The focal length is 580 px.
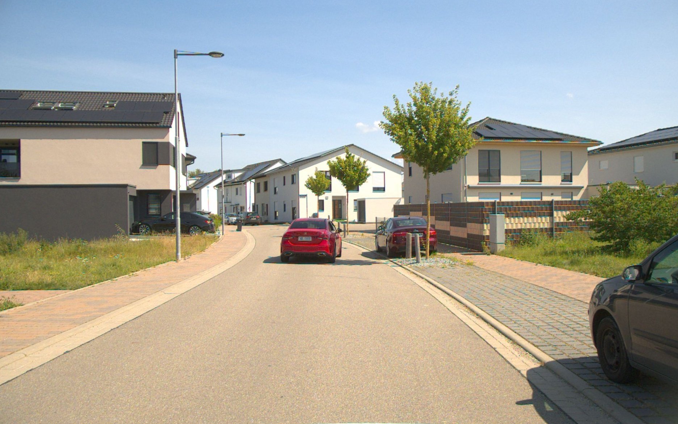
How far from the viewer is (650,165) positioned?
45653 millimetres

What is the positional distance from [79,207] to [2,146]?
8811 millimetres

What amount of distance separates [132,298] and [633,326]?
8289mm

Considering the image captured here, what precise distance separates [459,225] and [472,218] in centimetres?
189

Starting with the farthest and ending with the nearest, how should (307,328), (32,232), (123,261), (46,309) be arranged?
(32,232) > (123,261) > (46,309) > (307,328)

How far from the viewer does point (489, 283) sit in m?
12.8

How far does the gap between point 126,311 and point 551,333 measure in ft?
20.3

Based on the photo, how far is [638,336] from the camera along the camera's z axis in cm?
488

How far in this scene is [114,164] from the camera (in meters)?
35.5

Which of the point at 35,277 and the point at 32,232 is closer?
the point at 35,277

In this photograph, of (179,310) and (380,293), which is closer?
(179,310)

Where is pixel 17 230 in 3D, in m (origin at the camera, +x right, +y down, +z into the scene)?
(-17.66, 0.98, 32.31)

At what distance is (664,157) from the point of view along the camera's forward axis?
1744 inches

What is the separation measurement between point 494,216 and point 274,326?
14689 millimetres

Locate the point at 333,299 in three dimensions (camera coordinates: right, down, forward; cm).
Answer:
(-11, 154, 1089)

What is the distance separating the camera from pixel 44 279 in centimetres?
1193

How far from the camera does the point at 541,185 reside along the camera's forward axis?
132 feet

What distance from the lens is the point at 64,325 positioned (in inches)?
309

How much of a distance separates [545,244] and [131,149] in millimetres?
25124

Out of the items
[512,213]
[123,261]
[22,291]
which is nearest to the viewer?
[22,291]

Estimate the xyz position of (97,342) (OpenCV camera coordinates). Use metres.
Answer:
(-2.87, 1.47, 6.98)

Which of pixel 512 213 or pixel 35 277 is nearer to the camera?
pixel 35 277

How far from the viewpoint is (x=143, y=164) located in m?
35.8
